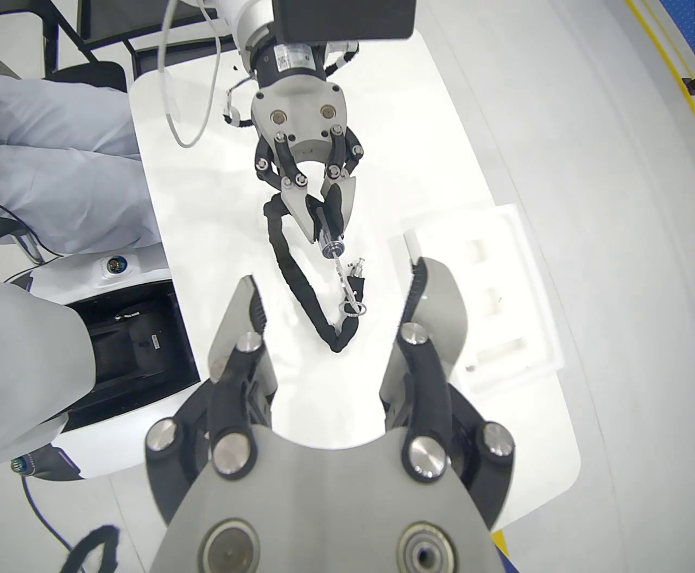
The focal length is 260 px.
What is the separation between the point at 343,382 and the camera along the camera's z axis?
0.433 metres

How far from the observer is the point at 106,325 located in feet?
2.246

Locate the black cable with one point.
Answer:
(296,282)

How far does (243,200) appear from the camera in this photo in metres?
0.448

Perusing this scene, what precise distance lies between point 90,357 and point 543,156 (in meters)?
1.824

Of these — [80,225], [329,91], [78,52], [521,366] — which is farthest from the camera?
[78,52]

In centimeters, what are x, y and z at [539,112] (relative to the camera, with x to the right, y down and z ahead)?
(105.2, -86.7, 128.8)

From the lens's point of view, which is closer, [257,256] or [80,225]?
[257,256]

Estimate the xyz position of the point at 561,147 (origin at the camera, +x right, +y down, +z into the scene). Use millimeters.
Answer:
(1154, -670, 1275)

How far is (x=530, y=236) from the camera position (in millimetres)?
1190

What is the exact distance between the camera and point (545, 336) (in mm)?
441

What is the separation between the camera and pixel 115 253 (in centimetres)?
64.1

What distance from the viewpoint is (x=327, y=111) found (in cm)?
20.2

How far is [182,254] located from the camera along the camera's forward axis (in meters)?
0.429

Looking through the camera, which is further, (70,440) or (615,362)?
(615,362)

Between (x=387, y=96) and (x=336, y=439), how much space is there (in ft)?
2.082

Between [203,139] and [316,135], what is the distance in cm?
36.6
